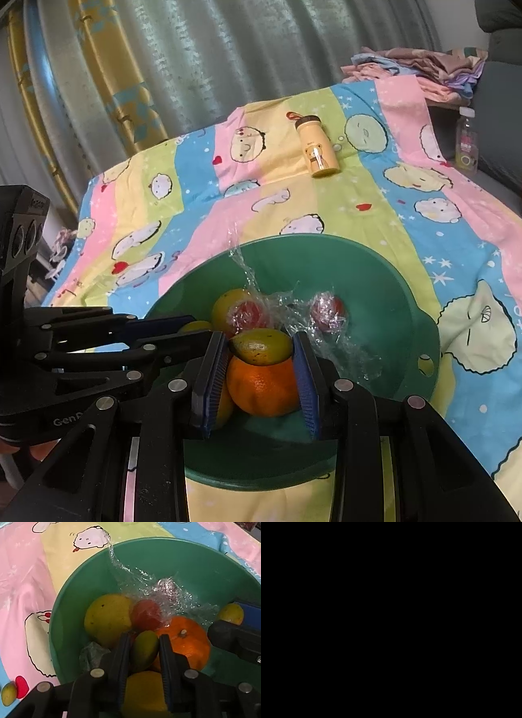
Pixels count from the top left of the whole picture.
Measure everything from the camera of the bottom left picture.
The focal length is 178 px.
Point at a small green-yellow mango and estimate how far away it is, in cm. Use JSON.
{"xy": [144, 650], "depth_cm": 11.2}
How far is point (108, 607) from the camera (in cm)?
16.6
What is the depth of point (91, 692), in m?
0.064
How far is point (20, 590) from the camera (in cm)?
19.0
